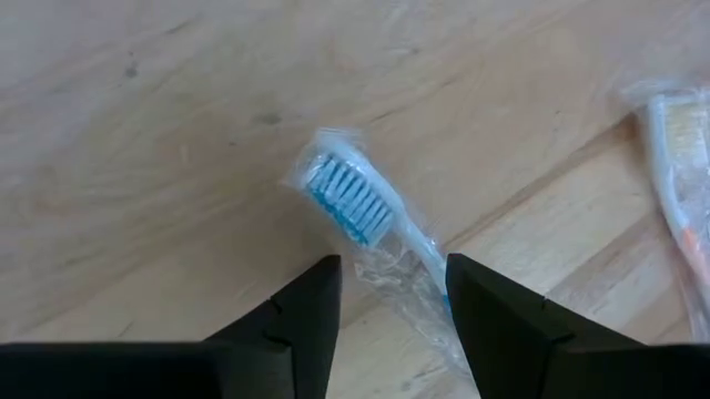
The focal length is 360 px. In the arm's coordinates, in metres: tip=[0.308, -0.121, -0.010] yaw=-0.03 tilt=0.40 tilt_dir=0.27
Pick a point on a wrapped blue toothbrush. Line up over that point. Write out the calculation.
Wrapped blue toothbrush: at (354, 202)
Where the gripper would land: (391, 265)
Error right in the picture ≈ -0.013 m
Error up in the picture ≈ 0.022 m
Picture right, in the arm's axes = (cos(yaw), sin(yaw)) = (cos(-0.03), sin(-0.03)) = (1.000, -0.030)
Picture up, in the arm's axes = (-sin(yaw), cos(yaw)) = (0.030, 1.000)
Move = error right * picture right + error up * picture up = -0.013 * (1.000, -0.030) + 0.022 * (0.030, 1.000) = (-0.012, 0.022) m
New position = tip + move = (0.308, -0.121) + (-0.012, 0.022) = (0.296, -0.099) m
Distance to move = sqrt((-0.012)^2 + 0.022^2) = 0.025 m
Lined up already (within 0.02 m)? 0.025 >= 0.02, so no
